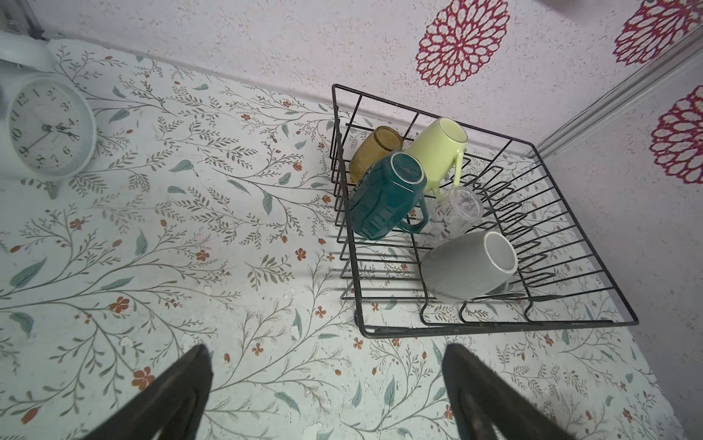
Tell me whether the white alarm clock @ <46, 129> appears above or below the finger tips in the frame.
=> Above
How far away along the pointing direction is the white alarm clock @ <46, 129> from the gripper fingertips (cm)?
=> Approx. 20.1 centimetres
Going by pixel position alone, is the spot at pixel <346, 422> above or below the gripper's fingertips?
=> Below
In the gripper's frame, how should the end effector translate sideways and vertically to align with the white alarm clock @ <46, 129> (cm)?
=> Left by 29.6 centimetres / up by 5.1 centimetres
